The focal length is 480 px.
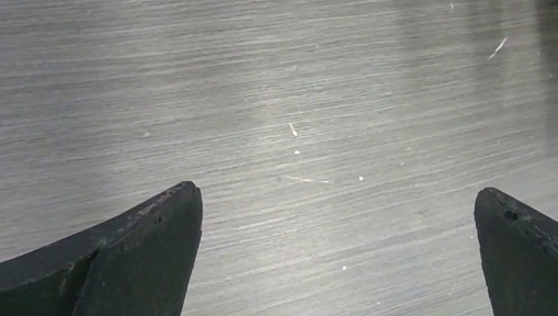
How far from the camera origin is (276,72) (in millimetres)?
344

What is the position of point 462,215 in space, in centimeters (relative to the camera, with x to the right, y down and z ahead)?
(15.8, 5.0, 39.4)

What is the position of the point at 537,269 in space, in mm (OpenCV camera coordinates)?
(53, 23, 92)

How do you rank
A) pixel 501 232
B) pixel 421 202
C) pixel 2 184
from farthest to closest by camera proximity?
pixel 421 202 > pixel 2 184 > pixel 501 232

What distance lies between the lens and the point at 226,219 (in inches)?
14.03

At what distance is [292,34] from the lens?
34.1 cm

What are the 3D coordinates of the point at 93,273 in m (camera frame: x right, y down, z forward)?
(-0.033, 0.021, 0.091)

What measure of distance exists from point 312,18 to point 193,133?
11.9 centimetres

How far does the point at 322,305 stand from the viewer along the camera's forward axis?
0.383m

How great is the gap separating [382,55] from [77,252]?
30.2cm

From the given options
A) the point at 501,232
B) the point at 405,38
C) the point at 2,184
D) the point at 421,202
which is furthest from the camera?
the point at 421,202

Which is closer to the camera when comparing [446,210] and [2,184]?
[2,184]

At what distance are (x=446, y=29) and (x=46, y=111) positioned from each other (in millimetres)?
293

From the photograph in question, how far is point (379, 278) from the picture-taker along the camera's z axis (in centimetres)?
38.9

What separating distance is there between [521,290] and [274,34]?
0.887 feet

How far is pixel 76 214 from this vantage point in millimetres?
337

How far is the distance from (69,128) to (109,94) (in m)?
0.033

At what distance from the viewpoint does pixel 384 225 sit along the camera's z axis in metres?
0.381

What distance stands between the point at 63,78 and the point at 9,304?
0.911 feet

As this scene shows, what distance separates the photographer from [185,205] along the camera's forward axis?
0.138 m

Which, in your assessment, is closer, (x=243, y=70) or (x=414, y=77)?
(x=243, y=70)

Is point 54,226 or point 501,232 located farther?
point 54,226

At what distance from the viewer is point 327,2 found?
0.341 metres
